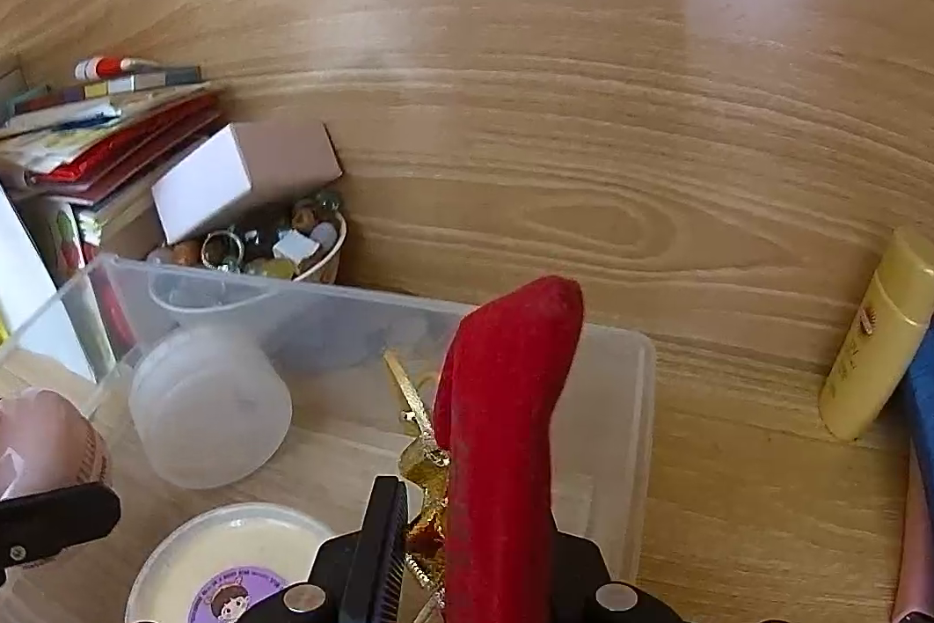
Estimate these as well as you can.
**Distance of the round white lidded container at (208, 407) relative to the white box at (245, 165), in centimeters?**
11 cm.

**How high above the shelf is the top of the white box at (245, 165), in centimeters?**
12 cm.

